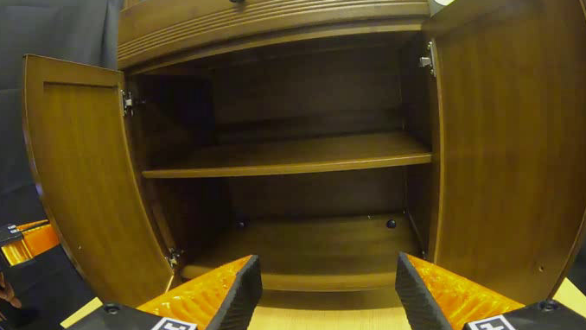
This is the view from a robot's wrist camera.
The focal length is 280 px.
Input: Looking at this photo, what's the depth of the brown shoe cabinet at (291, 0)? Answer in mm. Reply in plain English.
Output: Roughly 319 mm from the viewpoint.
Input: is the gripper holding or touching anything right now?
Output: no, nothing
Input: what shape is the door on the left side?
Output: roughly rectangular
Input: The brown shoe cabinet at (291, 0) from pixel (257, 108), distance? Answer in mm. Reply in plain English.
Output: approx 423 mm
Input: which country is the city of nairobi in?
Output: nairobi is in kenya.
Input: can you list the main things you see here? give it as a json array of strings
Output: ["wooden cabinet with open doors", "shelf", "metal hinges", "two gripper fingers with orange parts", "light wood surface", "dark cloth backdrop"]
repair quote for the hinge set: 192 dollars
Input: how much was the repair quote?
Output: 192 dollars
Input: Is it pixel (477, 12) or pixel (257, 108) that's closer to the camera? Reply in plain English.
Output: Pixel (477, 12), by the look of it.
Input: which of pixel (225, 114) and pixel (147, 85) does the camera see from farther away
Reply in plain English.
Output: The farther one is pixel (225, 114).
